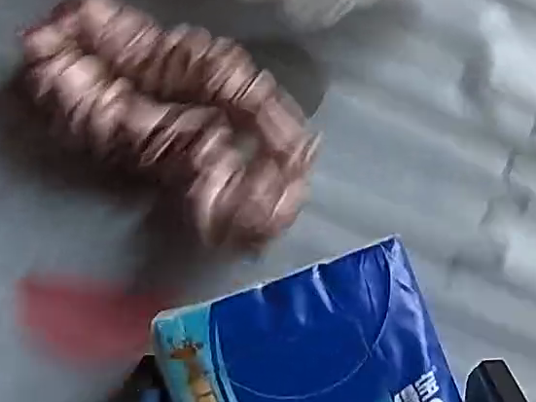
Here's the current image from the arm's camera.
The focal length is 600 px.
For this photo, is the blue tissue pack or the pink satin scrunchie closer to the camera? Tell me briefly.
Answer: The blue tissue pack, it seems.
I want to know how far the pink satin scrunchie at (177,105) is from the blue tissue pack at (312,385). Tell me briefly.
Answer: Best guess: 7.6 cm.
What does the pink satin scrunchie measure across? Answer in a sentence.
Answer: It's about 4.0 cm across.
